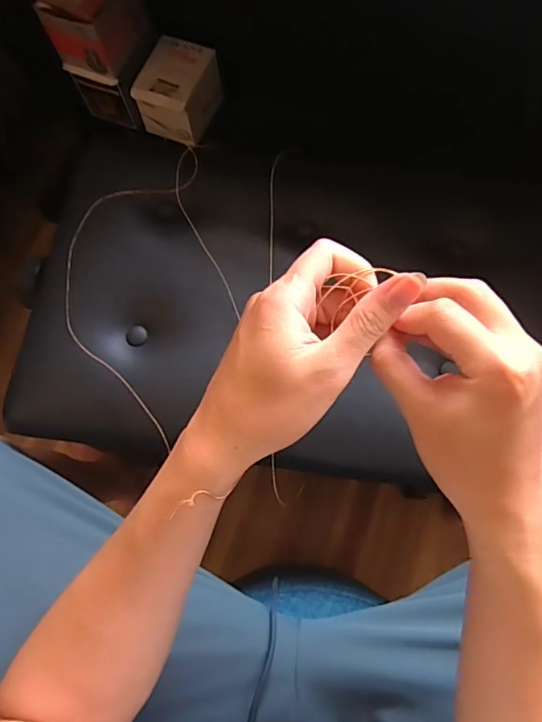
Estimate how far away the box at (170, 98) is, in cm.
104.3
